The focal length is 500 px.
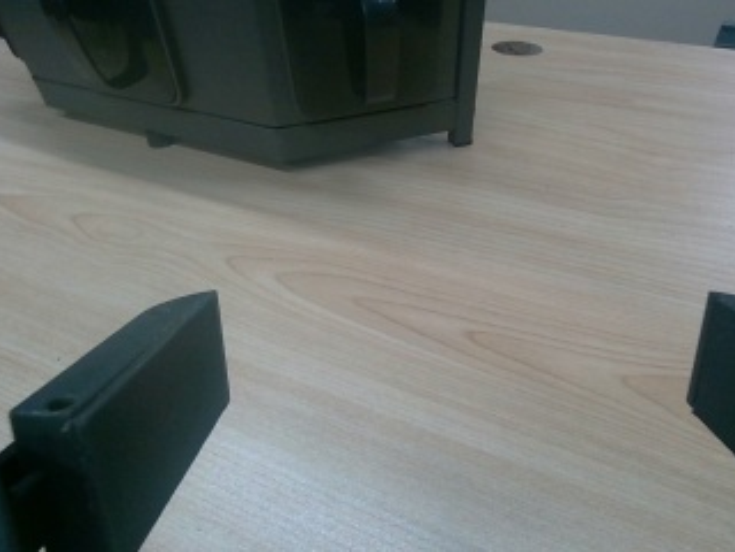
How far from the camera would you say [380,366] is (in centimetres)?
19.3

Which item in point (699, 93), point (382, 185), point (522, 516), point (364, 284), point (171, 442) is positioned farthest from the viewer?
point (699, 93)

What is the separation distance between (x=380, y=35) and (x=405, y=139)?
0.10m

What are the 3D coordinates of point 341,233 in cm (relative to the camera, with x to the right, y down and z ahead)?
(-1.3, -2.2, 26.3)

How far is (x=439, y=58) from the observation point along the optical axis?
0.935 ft

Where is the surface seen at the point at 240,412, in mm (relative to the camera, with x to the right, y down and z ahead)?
(-45, 48, 182)

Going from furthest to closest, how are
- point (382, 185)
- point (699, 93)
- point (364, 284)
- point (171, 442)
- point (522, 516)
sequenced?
point (699, 93) > point (382, 185) > point (364, 284) > point (522, 516) > point (171, 442)

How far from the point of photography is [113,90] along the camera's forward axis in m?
0.34

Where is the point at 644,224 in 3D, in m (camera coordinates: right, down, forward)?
(0.148, -0.028, 0.254)

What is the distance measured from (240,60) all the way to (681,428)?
0.27 m

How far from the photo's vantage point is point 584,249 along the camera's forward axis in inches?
9.46

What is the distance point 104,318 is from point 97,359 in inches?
6.63

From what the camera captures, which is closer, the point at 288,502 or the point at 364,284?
the point at 288,502

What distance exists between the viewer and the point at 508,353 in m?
0.19

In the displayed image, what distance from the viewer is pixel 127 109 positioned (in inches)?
13.56

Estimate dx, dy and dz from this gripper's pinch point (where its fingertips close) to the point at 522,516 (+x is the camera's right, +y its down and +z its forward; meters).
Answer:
(0.027, 0.066, 0.034)

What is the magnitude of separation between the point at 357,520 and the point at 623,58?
0.48m

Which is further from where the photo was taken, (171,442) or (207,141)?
(207,141)

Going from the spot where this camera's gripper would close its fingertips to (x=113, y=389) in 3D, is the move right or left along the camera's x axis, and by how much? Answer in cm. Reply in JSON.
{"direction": "left", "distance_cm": 5.1}

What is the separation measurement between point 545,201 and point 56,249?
0.26 metres

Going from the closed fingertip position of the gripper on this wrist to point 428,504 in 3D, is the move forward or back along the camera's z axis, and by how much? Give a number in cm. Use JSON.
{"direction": "forward", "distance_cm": 4.0}

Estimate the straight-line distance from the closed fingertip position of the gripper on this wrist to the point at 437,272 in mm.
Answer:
124

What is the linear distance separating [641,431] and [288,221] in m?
0.19

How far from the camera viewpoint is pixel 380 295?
0.735 ft

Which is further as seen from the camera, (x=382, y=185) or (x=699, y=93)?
(x=699, y=93)

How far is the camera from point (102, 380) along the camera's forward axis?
68 mm

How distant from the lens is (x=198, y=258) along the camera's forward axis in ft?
0.83
